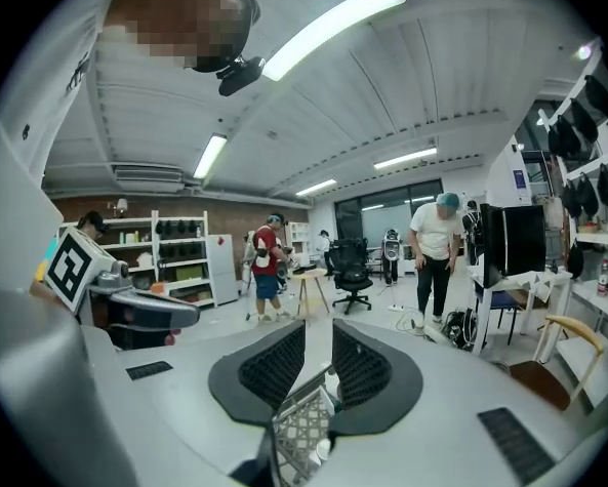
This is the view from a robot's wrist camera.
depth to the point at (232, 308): 2.96 m
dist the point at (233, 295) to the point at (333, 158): 3.79 m
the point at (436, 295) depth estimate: 1.43 m
